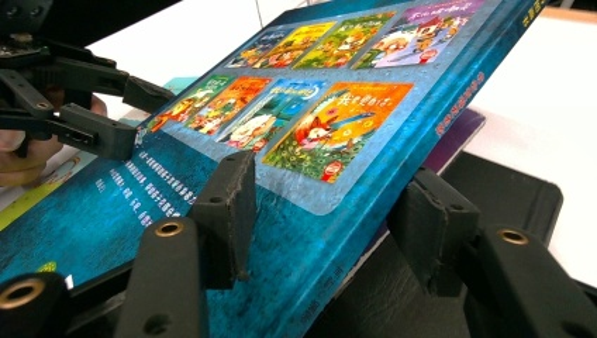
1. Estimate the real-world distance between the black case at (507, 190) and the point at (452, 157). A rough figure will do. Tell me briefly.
Roughly 3 cm.
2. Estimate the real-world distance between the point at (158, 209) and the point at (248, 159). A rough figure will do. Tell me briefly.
Roughly 7 cm.
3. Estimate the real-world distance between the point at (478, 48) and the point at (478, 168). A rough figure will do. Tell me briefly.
Roughly 9 cm.
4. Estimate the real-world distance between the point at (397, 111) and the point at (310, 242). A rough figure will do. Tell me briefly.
Roughly 5 cm.
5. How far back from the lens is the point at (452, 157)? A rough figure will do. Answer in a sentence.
It's 17 cm away.
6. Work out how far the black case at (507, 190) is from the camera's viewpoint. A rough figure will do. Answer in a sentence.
I'd say 16 cm.
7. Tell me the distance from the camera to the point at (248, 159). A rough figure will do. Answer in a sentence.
Its depth is about 10 cm.
